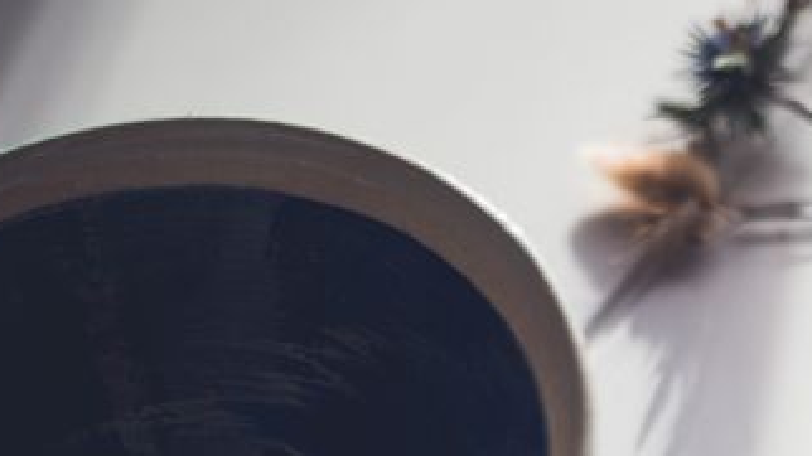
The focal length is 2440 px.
Please, the length of the fluffy beige seed head located at column 667, row 195?
(A) 21 mm
(B) 8 mm
(C) 13 mm
(D) 33 mm
D
What depth would a depth sensor at the camera report for the fluffy beige seed head located at column 667, row 195?
(A) 332 mm
(B) 830 mm
(C) 210 mm
(D) 525 mm
D
